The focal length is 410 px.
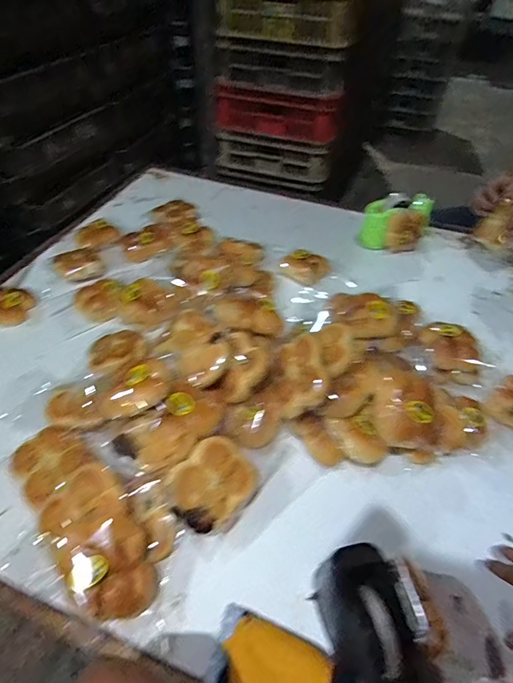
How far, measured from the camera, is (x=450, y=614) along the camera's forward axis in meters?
0.552

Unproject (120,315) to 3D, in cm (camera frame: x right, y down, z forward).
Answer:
(-28.6, -5.5, 84.8)

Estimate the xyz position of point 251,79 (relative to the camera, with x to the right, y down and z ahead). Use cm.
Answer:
(-1.6, -85.0, 131.6)

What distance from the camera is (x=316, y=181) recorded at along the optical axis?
141.4 cm

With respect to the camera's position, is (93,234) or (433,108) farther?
(433,108)

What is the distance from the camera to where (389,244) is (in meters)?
1.103

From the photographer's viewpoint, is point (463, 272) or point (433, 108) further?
point (433, 108)

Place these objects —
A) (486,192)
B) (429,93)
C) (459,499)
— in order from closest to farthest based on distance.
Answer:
(459,499) < (486,192) < (429,93)

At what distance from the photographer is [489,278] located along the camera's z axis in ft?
3.484

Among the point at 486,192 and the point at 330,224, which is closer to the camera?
the point at 486,192

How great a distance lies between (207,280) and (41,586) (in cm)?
57.8

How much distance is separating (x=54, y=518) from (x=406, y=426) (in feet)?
1.692

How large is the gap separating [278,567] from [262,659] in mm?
116

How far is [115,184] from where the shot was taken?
1211 millimetres

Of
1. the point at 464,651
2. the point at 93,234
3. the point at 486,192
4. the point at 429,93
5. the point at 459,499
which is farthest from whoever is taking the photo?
the point at 429,93

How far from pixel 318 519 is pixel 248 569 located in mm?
128

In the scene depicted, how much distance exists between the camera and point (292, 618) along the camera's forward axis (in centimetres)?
53.9

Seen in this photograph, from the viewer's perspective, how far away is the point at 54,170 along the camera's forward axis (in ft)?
3.348

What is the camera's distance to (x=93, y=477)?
57.5 cm

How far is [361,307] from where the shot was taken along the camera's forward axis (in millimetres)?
786

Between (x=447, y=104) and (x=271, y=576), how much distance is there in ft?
8.900

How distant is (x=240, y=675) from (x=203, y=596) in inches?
3.97

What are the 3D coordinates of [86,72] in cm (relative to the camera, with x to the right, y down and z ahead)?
(-46.5, -73.4, 109.0)
